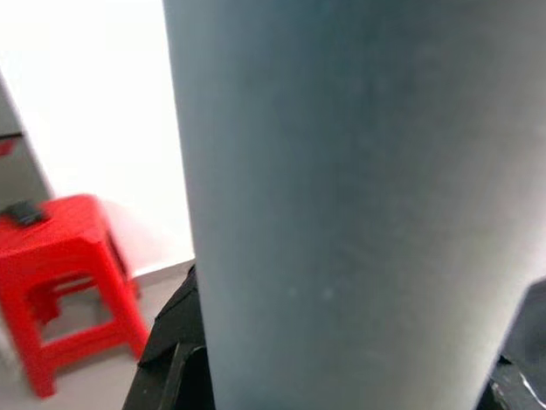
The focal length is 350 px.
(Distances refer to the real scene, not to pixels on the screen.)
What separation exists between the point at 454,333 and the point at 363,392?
1.7 centimetres

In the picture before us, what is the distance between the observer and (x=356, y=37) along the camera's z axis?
0.135 ft

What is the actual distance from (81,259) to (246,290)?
0.927 m

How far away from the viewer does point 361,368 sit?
0.053 metres

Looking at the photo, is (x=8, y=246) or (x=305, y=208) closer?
(x=305, y=208)

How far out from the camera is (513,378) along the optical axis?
0.063 metres

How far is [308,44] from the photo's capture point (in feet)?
0.140

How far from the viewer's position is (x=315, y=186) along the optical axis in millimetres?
47

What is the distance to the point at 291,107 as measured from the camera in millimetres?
45

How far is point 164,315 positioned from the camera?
8.1cm

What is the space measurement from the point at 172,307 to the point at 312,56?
0.213 ft

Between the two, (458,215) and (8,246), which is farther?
(8,246)

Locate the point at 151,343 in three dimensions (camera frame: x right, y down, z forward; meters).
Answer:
(-0.025, 0.028, 0.072)

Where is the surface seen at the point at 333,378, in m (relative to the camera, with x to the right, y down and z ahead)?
(0.009, 0.027, 0.055)

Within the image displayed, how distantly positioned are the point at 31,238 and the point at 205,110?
96.1cm

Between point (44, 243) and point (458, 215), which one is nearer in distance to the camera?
point (458, 215)

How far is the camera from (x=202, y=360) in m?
0.065
